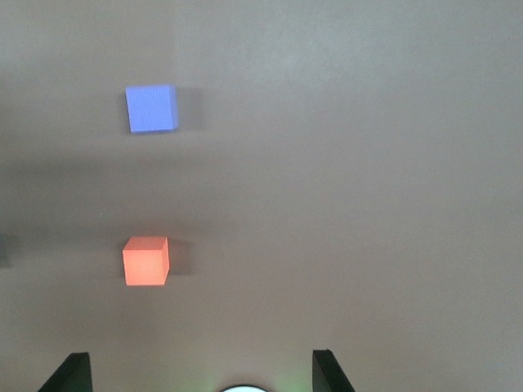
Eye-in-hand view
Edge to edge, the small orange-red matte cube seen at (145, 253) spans 6.9 cm.
